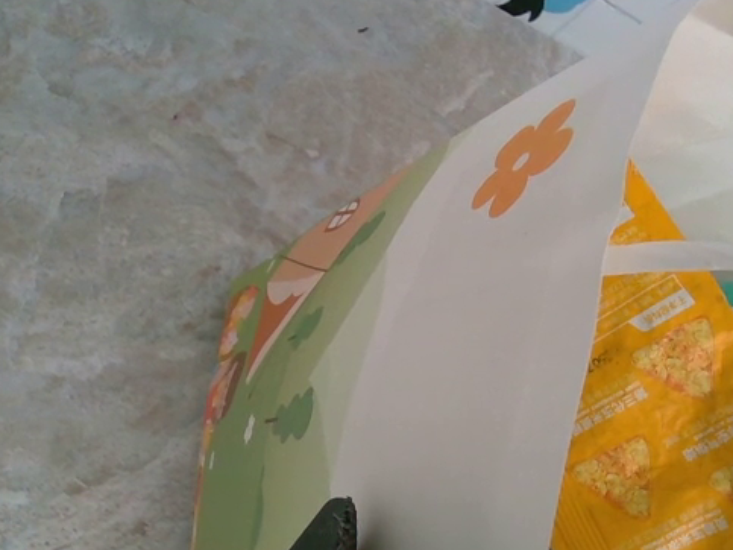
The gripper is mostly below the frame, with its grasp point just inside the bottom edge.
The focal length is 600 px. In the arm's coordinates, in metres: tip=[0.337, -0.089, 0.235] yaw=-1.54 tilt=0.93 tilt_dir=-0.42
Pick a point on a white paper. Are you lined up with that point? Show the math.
White paper: at (451, 410)
Where the gripper would land if it went straight down: (178, 524)
Error right in the image ~ -0.005 m (measured parallel to the ground, though from here the point appears right of the landing spot)
Error up in the image ~ 0.016 m
Image right, in the arm's axes = (cos(yaw), sin(yaw)) = (cos(-1.54), sin(-1.54)) = (0.031, -1.000)
Image up, in the arm's axes = (-sin(yaw), cos(yaw)) = (1.000, 0.031)
Move = error right * image right + error up * image up = -0.005 * (0.031, -1.000) + 0.016 * (1.000, 0.031) = (0.016, 0.005) m
New position = tip + move = (0.337, -0.089) + (0.016, 0.005) = (0.353, -0.084) m
Distance to move = sqrt(0.016**2 + 0.005**2) = 0.017 m
Lined up (within 0.02 m)? 0.017 < 0.02, so yes
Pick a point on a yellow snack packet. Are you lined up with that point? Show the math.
Yellow snack packet: at (688, 471)
Where the gripper would land if it went straight down: (178, 524)
Error right in the image ~ 0.087 m
Error up in the image ~ 0.012 m
Image right, in the arm's axes = (cos(yaw), sin(yaw)) = (cos(-1.54), sin(-1.54)) = (0.031, -1.000)
Image up, in the arm's axes = (-sin(yaw), cos(yaw)) = (1.000, 0.031)
Move = error right * image right + error up * image up = 0.087 * (0.031, -1.000) + 0.012 * (1.000, 0.031) = (0.015, -0.087) m
New position = tip + move = (0.337, -0.089) + (0.015, -0.087) = (0.352, -0.176) m
Distance to move = sqrt(0.015**2 + (-0.087)**2) = 0.088 m
Lined up (within 0.02 m)? 0.088 >= 0.02, so no
